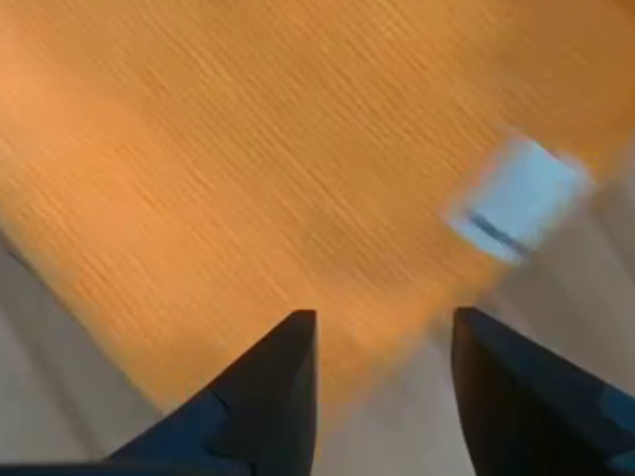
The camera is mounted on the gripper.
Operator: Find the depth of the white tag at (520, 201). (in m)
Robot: About 0.139 metres
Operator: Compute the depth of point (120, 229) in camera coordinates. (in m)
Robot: About 0.156 metres
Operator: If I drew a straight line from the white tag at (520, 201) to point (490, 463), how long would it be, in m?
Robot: About 0.070 metres
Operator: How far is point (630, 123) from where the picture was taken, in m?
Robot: About 0.134 metres
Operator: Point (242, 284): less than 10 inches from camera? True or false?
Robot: True
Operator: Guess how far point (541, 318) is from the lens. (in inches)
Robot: About 5.6 inches
